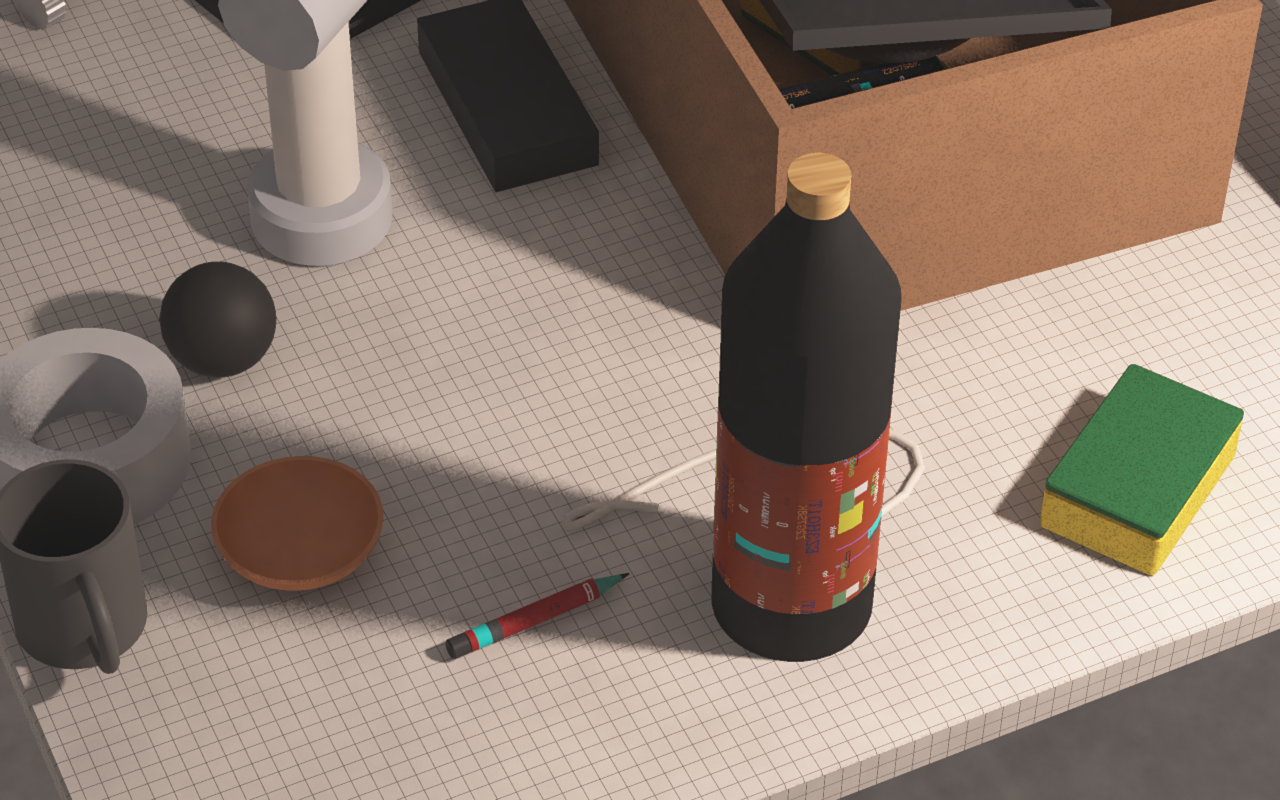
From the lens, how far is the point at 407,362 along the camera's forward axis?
6.017ft

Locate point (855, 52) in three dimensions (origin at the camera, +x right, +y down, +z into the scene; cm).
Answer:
(12.9, -20.8, 188.8)

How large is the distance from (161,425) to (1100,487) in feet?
1.692

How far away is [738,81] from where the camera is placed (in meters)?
1.766

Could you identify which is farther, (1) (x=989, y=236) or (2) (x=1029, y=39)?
(2) (x=1029, y=39)

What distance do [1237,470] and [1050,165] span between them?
207 millimetres

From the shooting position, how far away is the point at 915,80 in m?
1.750

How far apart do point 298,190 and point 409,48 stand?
0.654ft

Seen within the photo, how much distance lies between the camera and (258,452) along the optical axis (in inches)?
70.24

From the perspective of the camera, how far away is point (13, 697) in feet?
8.077

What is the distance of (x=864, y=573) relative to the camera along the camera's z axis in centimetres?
165.6

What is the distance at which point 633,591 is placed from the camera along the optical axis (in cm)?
171.5

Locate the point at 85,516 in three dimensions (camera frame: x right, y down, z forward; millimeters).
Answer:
(-297, 62, 1689)

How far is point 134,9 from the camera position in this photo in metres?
2.055

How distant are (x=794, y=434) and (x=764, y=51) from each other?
529 millimetres

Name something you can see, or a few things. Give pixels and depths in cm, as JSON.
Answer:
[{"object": "bottle", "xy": [803, 423], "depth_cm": 154.7}, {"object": "marker", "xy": [529, 615], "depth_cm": 168.9}]

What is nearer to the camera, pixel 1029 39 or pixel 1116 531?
pixel 1116 531

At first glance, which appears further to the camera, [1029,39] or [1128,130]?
[1029,39]
